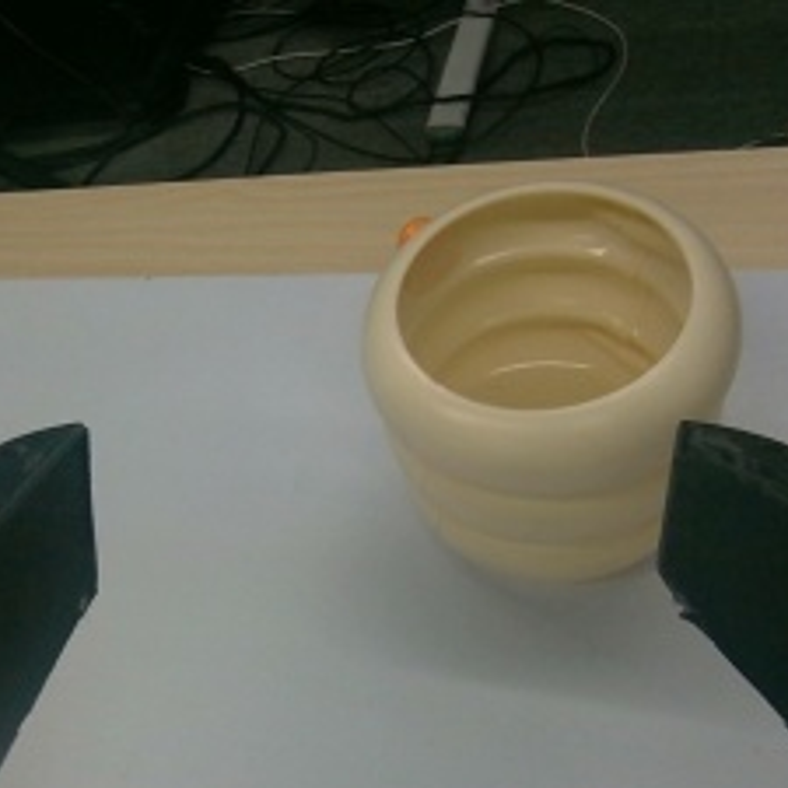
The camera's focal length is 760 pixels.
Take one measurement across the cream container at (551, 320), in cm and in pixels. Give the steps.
Actual size ≈ 12.3 cm
Opposite edges: (454, 549), (620, 190)
Size in the image = √((620 - 454)² + (549 - 190)²) = 396 px
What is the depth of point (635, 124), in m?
1.28
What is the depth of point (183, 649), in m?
0.29
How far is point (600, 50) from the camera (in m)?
1.41
